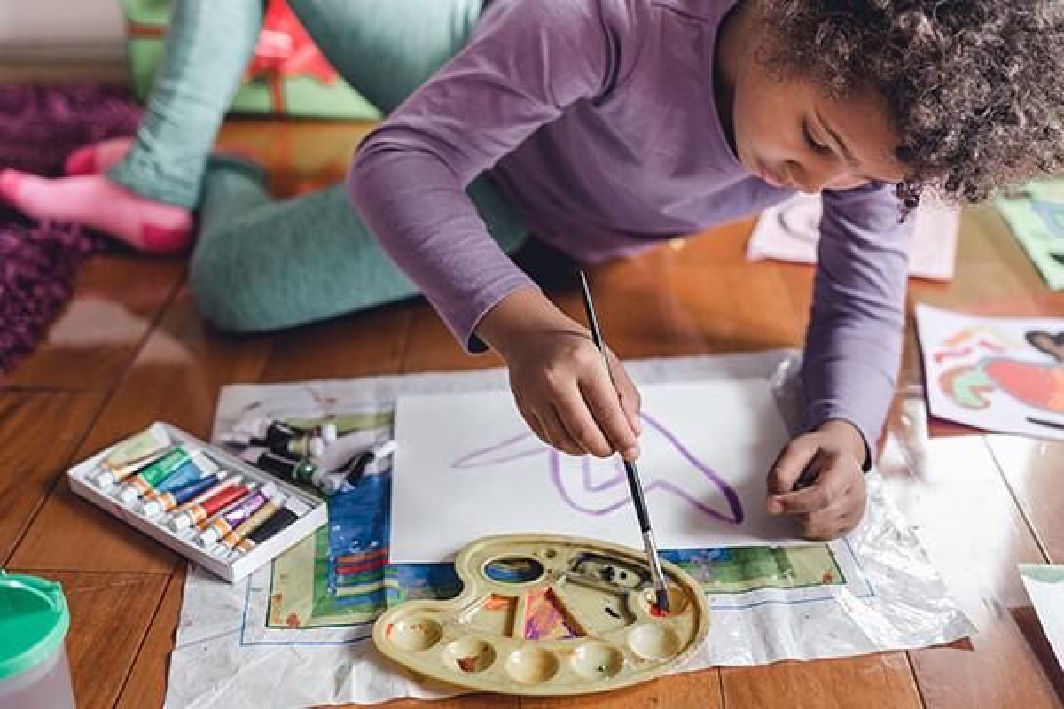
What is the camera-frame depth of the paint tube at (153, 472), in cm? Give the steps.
Edge pixels: (120, 498), (191, 448)
Physical size across the view ≈ 6.4 cm
Apparent size = √((191 − 120)² + (498 − 448)²) = 87 px
Focal length ≈ 1010 px
Depth = focal length × physical size / apparent size = 1010 × 6.4 / 87 = 74.3 cm
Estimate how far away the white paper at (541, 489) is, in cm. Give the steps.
Edge pixels: (392, 459), (787, 441)
Physical size across the view ≈ 29.8 cm
Apparent size = √((787 − 392)² + (459 − 441)²) = 395 px
Depth = focal length × physical size / apparent size = 1010 × 29.8 / 395 = 76.2 cm
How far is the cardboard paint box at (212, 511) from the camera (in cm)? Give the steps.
Edge pixels: (67, 471), (327, 520)
Physical size across the view ≈ 18.5 cm
Apparent size = √((327 − 67)² + (520 − 471)²) = 265 px
Depth = focal length × physical size / apparent size = 1010 × 18.5 / 265 = 70.5 cm
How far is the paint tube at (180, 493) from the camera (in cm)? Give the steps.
Edge pixels: (142, 513), (228, 474)
Physical size across the view ≈ 6.7 cm
Apparent size = √((228 − 142)² + (513 − 474)²) = 94 px
Depth = focal length × physical size / apparent size = 1010 × 6.7 / 94 = 72.0 cm
